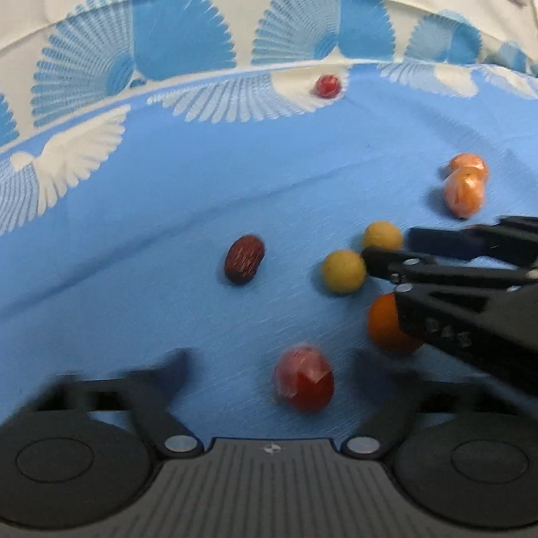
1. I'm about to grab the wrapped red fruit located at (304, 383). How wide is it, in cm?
2.7 cm
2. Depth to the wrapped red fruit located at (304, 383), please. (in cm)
13.3 cm
